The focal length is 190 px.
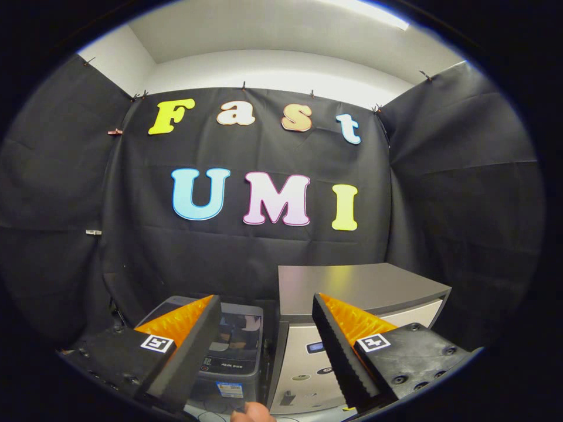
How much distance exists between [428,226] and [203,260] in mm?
1219

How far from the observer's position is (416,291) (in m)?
0.28

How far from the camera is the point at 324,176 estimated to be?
1082mm

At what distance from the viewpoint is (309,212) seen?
1038mm

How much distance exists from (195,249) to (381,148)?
1.36 meters

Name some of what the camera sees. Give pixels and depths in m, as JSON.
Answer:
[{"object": "taller grey cabinet", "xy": [358, 288], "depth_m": 0.351}]

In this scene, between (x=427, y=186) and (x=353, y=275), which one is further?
(x=427, y=186)

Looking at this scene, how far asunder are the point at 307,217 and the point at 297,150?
443 mm

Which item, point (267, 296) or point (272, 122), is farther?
point (272, 122)

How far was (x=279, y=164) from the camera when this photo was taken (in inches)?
40.73

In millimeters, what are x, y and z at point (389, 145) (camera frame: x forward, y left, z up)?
(1120, -764, 536)

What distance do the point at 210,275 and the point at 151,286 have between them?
383mm

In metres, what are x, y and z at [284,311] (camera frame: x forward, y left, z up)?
(0.260, -0.007, -0.179)

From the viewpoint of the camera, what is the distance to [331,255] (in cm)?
103.0

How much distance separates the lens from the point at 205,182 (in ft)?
3.08

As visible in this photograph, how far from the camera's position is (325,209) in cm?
105.7

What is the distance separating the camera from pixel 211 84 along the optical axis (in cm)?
102.3

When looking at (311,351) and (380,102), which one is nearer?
(311,351)
